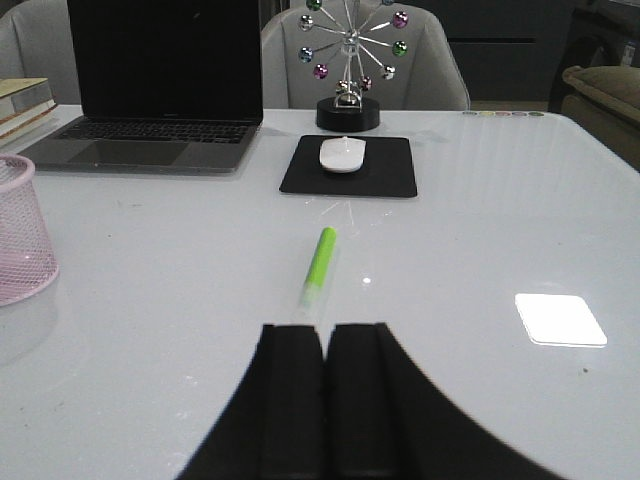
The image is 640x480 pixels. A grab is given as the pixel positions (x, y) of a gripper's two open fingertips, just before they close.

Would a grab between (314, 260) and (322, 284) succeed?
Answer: No

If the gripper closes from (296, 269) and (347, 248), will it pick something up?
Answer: No

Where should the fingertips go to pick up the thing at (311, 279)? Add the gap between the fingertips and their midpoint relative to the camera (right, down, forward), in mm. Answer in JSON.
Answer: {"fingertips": [[302, 259], [341, 263]], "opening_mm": 37, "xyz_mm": [5, 30, 451]}

